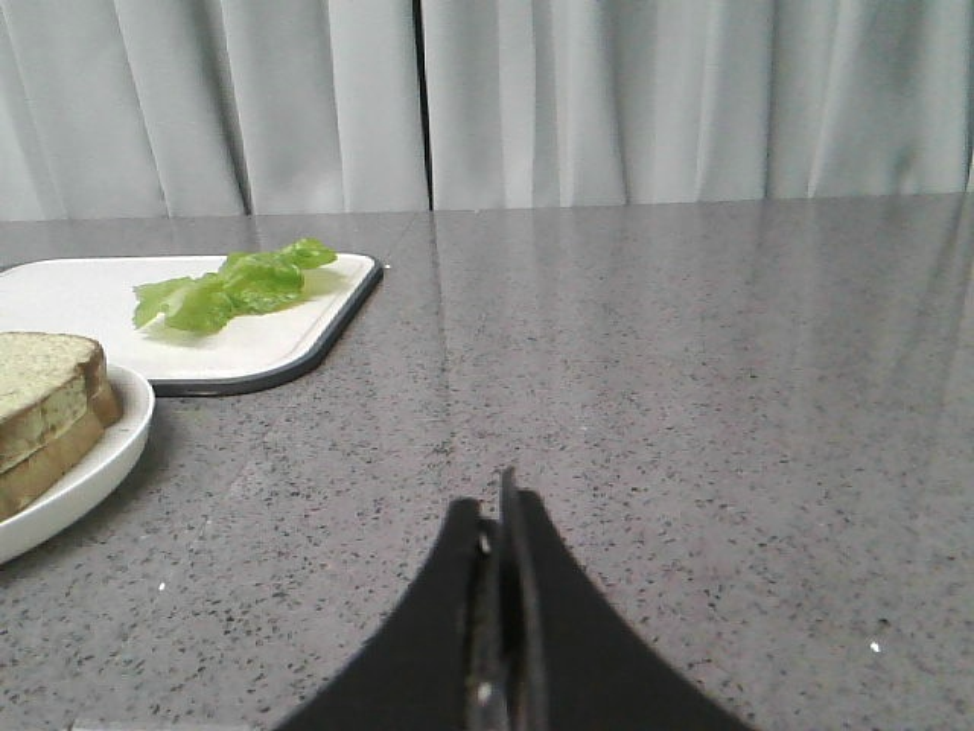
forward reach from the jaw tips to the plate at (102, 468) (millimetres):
154
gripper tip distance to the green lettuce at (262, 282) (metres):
0.419
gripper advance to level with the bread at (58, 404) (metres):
0.185
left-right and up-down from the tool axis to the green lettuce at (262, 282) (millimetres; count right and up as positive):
-152, -64
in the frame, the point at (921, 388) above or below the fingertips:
above
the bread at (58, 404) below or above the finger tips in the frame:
above
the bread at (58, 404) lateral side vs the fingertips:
left
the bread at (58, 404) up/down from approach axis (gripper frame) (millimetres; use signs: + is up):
-60
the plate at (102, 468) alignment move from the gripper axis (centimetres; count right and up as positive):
-14.8, -7.3
